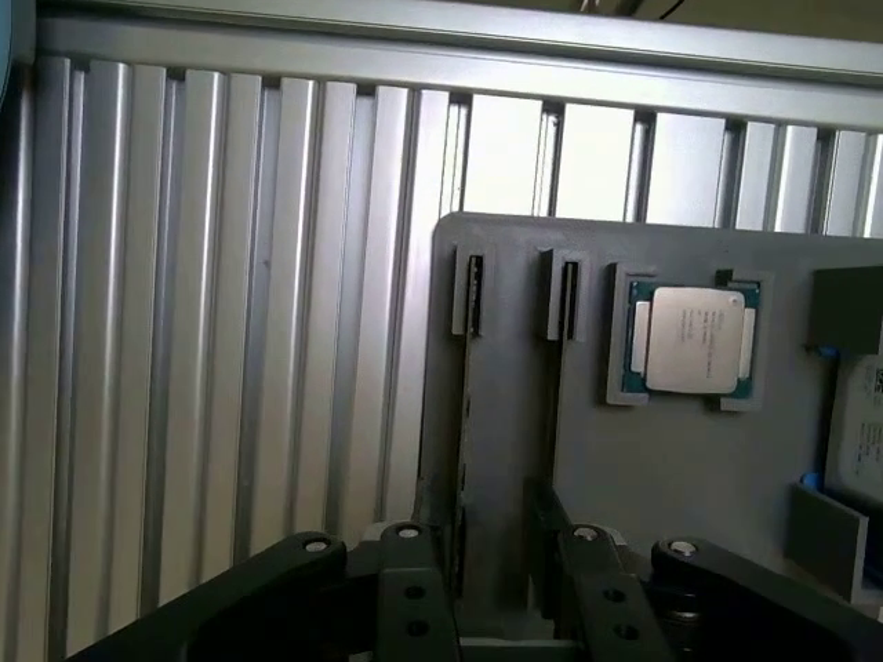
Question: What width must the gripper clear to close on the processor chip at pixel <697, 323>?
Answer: The processor chip at pixel <697, 323>: about 3.8 centimetres.

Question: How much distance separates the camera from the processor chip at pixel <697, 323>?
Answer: The camera is 21.5 centimetres from the processor chip at pixel <697, 323>.

